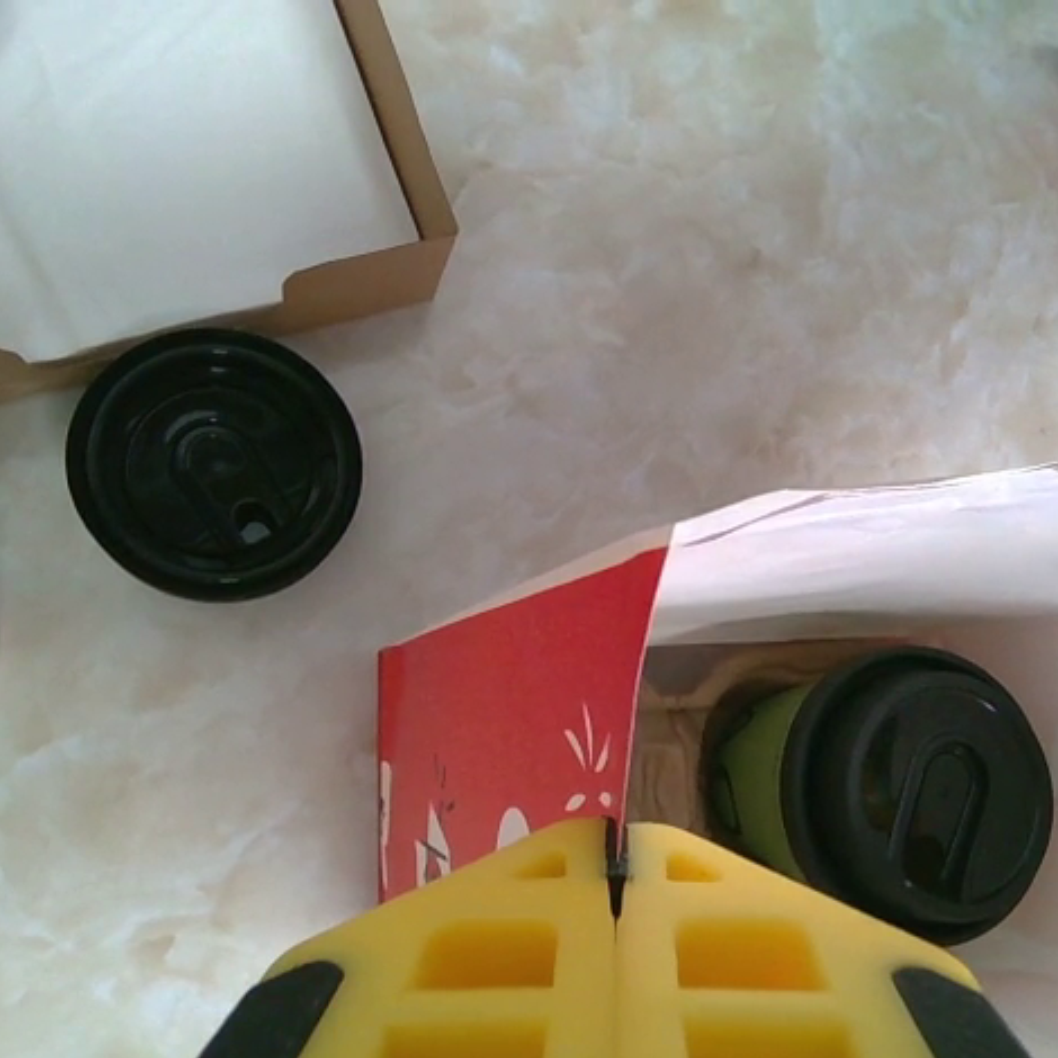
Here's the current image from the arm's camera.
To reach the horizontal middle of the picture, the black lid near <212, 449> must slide right.
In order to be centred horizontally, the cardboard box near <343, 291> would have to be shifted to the right.
